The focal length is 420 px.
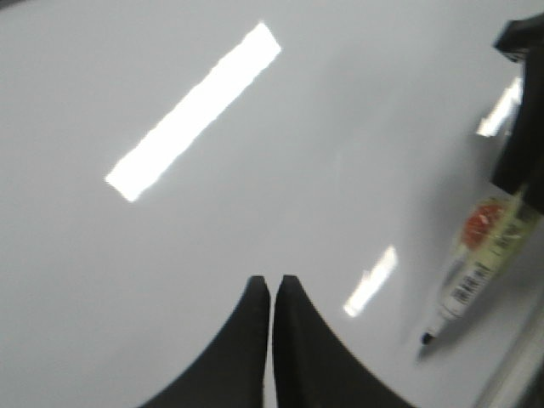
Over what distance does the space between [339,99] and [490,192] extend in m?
0.12

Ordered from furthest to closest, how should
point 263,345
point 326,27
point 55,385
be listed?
point 326,27, point 55,385, point 263,345

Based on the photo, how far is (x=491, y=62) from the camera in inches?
12.63

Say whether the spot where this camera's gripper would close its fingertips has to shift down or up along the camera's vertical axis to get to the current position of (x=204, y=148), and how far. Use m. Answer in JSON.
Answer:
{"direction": "up", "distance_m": 0.059}

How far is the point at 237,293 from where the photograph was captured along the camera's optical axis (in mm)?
251

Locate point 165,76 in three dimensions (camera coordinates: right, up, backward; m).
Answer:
(-0.073, 0.075, -0.287)

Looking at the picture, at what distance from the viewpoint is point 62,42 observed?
11.17 inches

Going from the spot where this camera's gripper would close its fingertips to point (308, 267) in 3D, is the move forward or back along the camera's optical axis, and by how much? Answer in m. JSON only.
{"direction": "forward", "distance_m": 0.144}

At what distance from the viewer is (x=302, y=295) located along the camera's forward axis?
0.10 meters

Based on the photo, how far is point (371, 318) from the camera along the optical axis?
0.26 m

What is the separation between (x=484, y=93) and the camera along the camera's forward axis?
0.31m

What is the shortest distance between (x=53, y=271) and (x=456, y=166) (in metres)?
0.27

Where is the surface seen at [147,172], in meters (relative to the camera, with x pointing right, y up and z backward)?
(-0.079, 0.010, -0.266)

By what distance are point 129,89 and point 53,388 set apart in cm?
18.2

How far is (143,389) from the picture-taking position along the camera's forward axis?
231mm

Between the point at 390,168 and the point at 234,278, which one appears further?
the point at 390,168

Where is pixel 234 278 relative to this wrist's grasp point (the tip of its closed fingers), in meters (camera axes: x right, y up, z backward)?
(-0.023, -0.022, -0.137)

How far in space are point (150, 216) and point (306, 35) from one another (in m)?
0.17

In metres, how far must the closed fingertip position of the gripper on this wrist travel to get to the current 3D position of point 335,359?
0.04

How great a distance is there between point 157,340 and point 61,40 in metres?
0.21

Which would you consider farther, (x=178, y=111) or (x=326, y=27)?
(x=326, y=27)

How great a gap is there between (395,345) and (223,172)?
0.15 m

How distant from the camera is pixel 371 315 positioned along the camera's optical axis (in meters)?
0.26

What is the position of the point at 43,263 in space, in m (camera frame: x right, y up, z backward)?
(-0.132, -0.044, -0.244)

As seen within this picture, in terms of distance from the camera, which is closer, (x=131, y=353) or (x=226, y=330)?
(x=226, y=330)

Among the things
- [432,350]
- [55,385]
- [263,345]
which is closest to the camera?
[263,345]

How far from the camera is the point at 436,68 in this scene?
0.31 m
